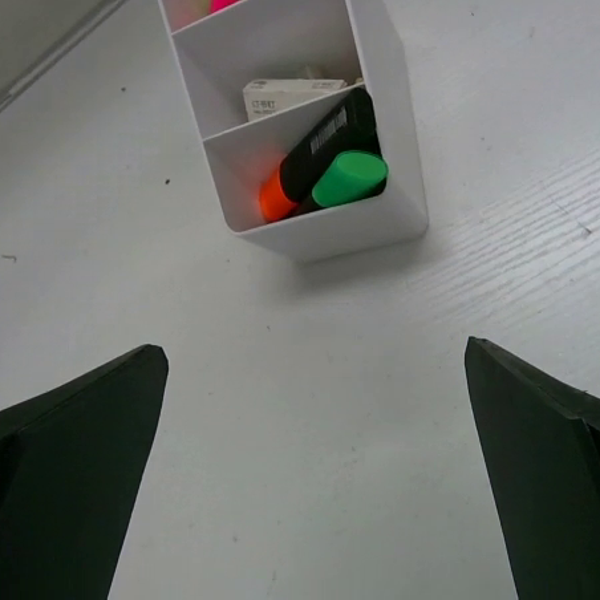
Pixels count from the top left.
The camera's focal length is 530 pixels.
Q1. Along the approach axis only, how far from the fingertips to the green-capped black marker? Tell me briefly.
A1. Something like 4.2 in.

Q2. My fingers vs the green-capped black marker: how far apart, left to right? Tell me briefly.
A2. 0.6 in right or so.

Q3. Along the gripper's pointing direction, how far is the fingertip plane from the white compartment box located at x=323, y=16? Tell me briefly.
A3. That'd be 7.4 in.

